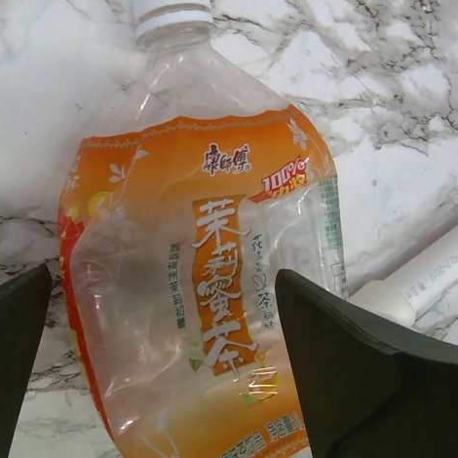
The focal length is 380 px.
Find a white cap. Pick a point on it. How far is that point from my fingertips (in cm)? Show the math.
Where the fingertips would meet: at (162, 277), depth ≈ 14.9 cm
White cap: at (171, 5), depth ≈ 14.8 cm
Forward = object depth − fingertip depth = 14.8 − 14.9 = -0.1 cm
Right of the fingertips ≈ 0.4 cm
Down from the fingertips ≈ -10.6 cm
Distance = √(forward² + right² + down²) = √((-0.1)² + 0.4² + (-10.6)²) = 10.6 cm
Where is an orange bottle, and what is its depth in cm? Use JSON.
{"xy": [196, 283], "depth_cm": 13.8}
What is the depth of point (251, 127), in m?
0.132
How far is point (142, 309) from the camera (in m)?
0.134
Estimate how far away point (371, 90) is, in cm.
21.5
